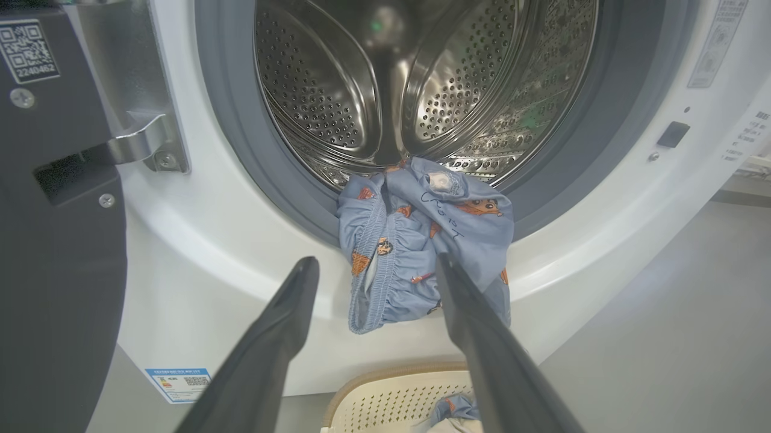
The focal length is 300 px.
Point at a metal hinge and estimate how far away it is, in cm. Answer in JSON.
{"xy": [139, 145], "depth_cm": 16.1}
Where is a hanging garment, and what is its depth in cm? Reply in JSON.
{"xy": [422, 240], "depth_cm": 25.2}
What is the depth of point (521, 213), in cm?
29.3
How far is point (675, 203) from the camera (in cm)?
28.0
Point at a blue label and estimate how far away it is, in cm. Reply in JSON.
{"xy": [177, 382], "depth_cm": 32.5}
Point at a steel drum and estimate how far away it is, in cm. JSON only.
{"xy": [361, 79], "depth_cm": 52.9}
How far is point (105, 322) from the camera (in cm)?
16.3
